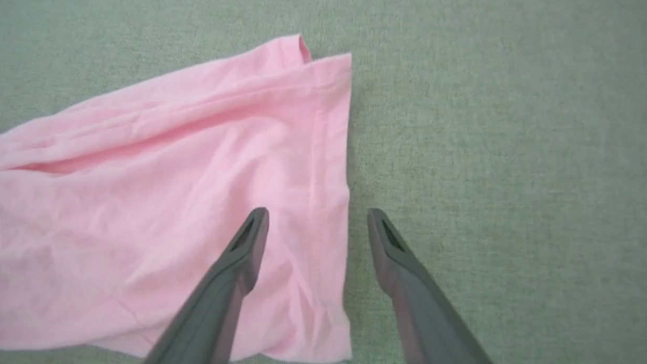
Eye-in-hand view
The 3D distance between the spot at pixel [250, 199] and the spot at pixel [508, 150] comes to 5.4 in.
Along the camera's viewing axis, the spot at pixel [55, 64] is 7.4 in out.
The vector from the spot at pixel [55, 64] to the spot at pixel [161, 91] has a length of 5.2 in.
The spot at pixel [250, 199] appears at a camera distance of 4.7 in.
